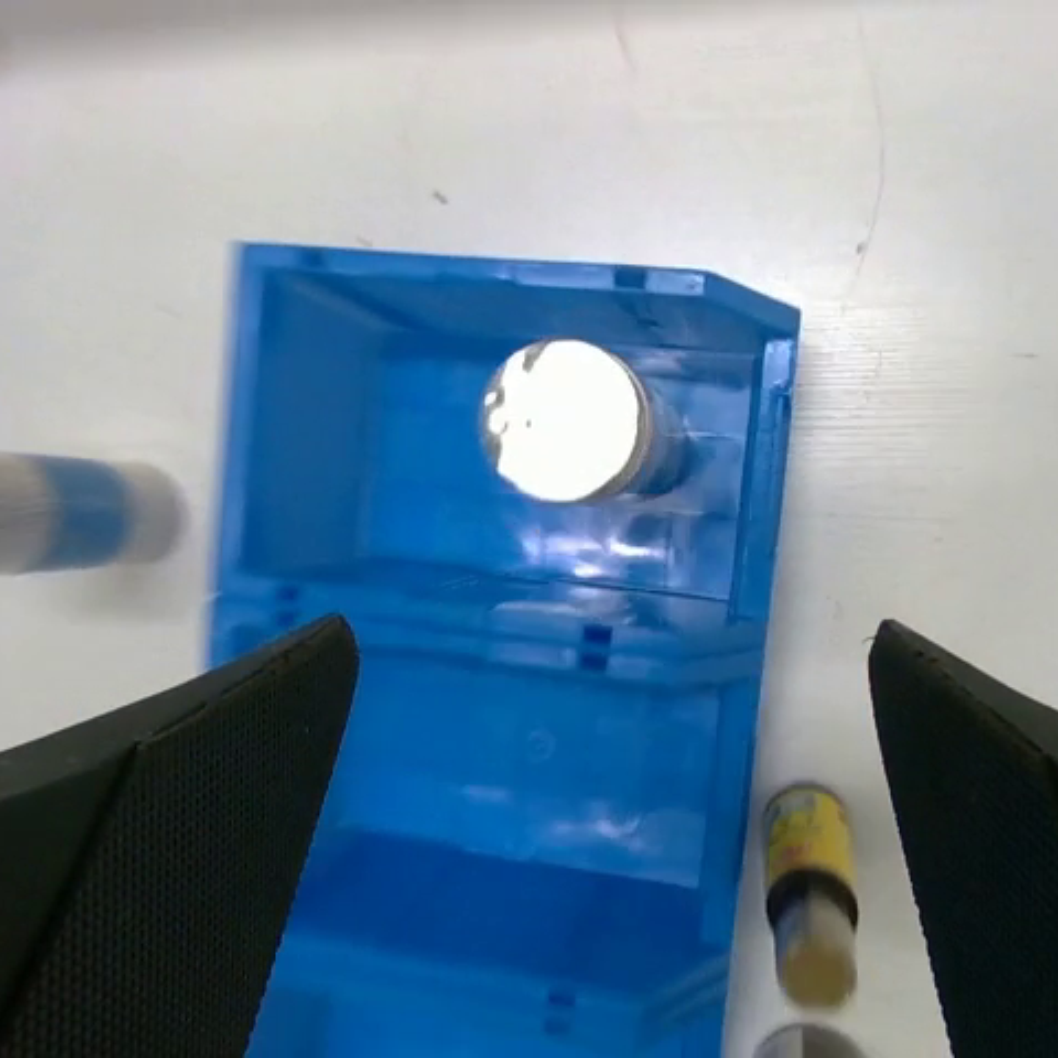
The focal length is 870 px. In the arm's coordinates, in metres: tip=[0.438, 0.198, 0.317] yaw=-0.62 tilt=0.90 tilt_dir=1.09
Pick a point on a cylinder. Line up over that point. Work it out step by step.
Cylinder: at (16, 512)
Where the gripper would land: (731, 578)
Error right in the image ≈ -0.314 m
Error up in the image ≈ 0.027 m
Image right, in the arm's axes = (cos(yaw), sin(yaw)) = (cos(-0.62), sin(-0.62)) = (0.814, -0.581)
Image up, in the arm's axes = (-sin(yaw), cos(yaw)) = (0.581, 0.814)
Move = error right × image right + error up × image up = -0.314 × (0.814, -0.581) + 0.027 × (0.581, 0.814) = (-0.240, 0.204) m
Goal = tip + move = (0.438, 0.198) + (-0.240, 0.204) = (0.198, 0.402) m
Distance to move = √((-0.240)² + 0.204²) = 0.315 m
Already lined up (within 0.02 m)? 0.315 ≥ 0.02, so no
